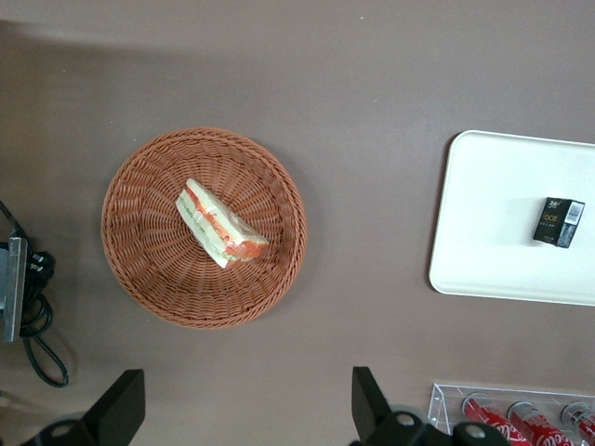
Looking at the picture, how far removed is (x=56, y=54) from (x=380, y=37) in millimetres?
487

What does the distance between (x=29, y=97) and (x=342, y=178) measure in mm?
490

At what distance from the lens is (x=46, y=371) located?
1.942ft

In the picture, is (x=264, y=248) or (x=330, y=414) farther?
(x=330, y=414)

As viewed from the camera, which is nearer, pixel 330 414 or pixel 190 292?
pixel 190 292

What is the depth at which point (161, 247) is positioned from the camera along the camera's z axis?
21.92 inches

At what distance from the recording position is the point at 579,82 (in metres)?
0.57

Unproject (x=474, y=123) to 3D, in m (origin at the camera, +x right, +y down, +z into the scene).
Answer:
(0.279, -0.168, 0.573)

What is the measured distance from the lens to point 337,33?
547 mm

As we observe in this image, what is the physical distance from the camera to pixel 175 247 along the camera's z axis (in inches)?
22.11

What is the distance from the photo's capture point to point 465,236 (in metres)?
0.59

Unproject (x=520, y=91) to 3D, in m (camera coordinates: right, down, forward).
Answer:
(0.350, -0.217, 0.570)

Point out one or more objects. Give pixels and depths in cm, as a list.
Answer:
- sandwich [222,226]: 50.0 cm
- round reddish-brown wicker basket [139,242]: 54.8 cm
- small black box [558,221]: 55.8 cm
- cream tray [492,242]: 59.7 cm

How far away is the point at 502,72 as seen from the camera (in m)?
0.56

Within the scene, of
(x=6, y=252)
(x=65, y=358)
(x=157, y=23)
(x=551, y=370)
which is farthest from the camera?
(x=551, y=370)

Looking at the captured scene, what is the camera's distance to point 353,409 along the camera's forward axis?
0.14 meters

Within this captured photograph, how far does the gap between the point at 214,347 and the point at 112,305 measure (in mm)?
178

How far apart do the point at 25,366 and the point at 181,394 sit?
0.26m
